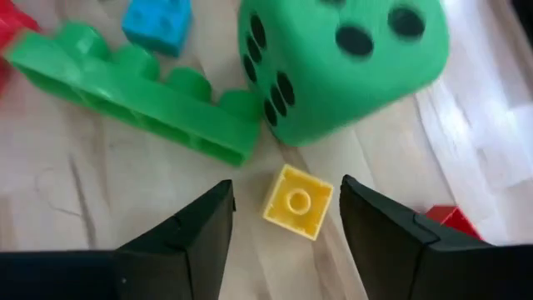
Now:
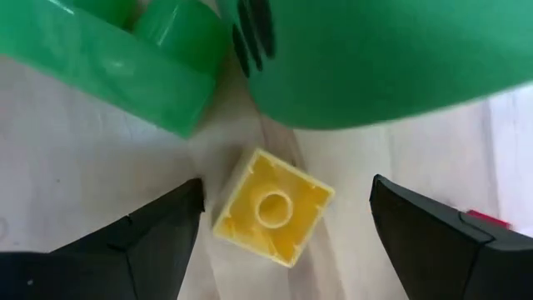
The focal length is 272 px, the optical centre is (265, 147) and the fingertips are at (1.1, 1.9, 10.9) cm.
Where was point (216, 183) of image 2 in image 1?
[259, 196]
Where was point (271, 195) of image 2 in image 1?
[296, 193]
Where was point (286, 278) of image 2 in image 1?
[313, 264]
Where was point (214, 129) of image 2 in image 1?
[255, 163]
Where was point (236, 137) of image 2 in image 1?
[268, 168]
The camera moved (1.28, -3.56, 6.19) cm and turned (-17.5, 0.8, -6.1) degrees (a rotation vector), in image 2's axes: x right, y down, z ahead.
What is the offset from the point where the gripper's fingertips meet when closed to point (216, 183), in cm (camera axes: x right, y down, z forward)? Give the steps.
In image 1: (259, 196)
Lens distortion: small
Corrected for the turn = (259, 196) rotated by (17.5, -0.8, 6.1) degrees = (255, 111)
Shift in y = 111 - 183 = -72 px
Pixels from centre = 111 - 147 = -36 px
Depth = (focal length × move down - pixels from centre × move ahead) / shift = (272 × (-3.56) - (-36) × 6.19) / (-72) = (-968.32 - (-222.84)) / (-72) = -745.48 / (-72) = 10.4 cm
Right of the camera = (x - centre x) × depth / focal length = (216 - 265) × 10.4 / 272 = -1.9 cm
Down from the camera = (y - centre y) × depth / focal length = (183 - 147) × 10.4 / 272 = 1.4 cm
From the fingertips = (right, down, depth) - fingertips = (-1.9, 1.4, 10.4) - (1.1, 1.9, 10.9) = (-3.0, -0.5, -0.5) cm
If I closed now, would that point be between the fingertips? maybe
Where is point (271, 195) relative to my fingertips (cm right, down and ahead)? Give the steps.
In image 1: (296, 193)
Lens distortion: small
Corrected for the turn = (296, 193) rotated by (17.5, -0.8, 6.1) degrees = (291, 112)
Shift in y = 112 - 195 = -83 px
Pixels from centre = 112 - 147 = -35 px
Depth = (focal length × move down - pixels from centre × move ahead) / shift = (272 × (-3.56) - (-35) × 6.19) / (-83) = (-968.32 - (-216.65)) / (-83) = -751.67 / (-83) = 9.1 cm
Right of the camera = (x - centre x) × depth / focal length = (271 - 265) × 9.1 / 272 = 0.2 cm
Down from the camera = (y - centre y) × depth / focal length = (195 - 147) × 9.1 / 272 = 1.6 cm
From the fingertips = (right, down, depth) - fingertips = (0.2, 1.6, 9.1) - (1.1, 1.9, 10.9) = (-0.9, -0.3, -1.8) cm
If I closed now, would that point be between the fingertips? yes
